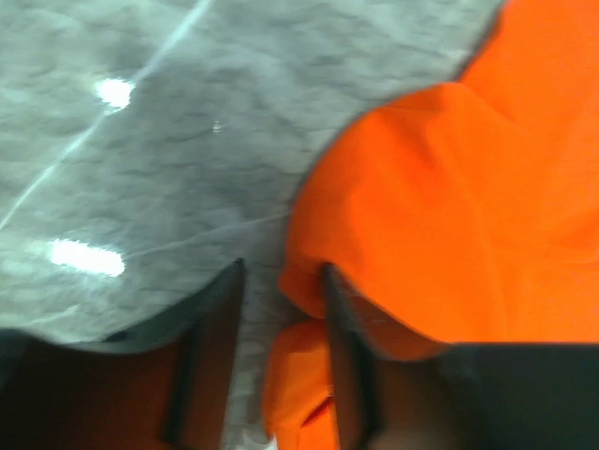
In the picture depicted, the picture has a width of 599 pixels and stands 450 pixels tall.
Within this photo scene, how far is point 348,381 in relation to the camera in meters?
0.07

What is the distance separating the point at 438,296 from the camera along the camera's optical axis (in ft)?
0.63

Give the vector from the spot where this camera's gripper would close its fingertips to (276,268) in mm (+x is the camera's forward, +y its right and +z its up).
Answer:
(22, -4, -2)

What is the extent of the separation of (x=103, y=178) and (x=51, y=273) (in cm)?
4.3

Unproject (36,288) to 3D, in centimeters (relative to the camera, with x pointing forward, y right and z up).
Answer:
(14.1, -10.2, -2.4)

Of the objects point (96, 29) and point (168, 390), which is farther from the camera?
point (96, 29)

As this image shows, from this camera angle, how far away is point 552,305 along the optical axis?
0.24 metres

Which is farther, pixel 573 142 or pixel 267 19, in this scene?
pixel 573 142

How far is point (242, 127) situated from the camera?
0.15 metres

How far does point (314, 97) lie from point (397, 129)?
0.132 feet

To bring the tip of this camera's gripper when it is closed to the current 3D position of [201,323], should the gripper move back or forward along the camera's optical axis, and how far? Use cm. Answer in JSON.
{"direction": "back", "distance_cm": 6.4}

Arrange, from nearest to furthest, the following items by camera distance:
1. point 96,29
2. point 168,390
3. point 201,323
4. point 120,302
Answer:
point 168,390 < point 201,323 < point 96,29 < point 120,302

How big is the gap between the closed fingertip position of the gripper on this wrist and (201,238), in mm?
38

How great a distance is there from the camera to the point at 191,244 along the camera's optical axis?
0.511ft

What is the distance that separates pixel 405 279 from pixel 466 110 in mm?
86

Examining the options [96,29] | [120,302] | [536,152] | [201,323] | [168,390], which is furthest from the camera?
[536,152]

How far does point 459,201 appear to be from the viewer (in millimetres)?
180

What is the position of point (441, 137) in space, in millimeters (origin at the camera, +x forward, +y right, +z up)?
(166, 65, 41)

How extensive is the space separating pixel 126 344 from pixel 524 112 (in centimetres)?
20.4

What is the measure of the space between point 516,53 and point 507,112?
0.089 ft

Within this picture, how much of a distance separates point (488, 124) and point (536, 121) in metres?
0.03

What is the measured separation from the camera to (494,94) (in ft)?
0.58

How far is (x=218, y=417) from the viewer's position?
0.10 metres

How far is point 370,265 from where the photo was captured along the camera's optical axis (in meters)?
0.17

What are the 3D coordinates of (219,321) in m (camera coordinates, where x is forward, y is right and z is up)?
(0.100, -0.021, -0.026)

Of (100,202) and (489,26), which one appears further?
(489,26)

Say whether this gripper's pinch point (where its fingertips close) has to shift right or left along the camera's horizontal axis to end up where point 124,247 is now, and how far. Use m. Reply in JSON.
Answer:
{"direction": "left", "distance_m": 0.065}
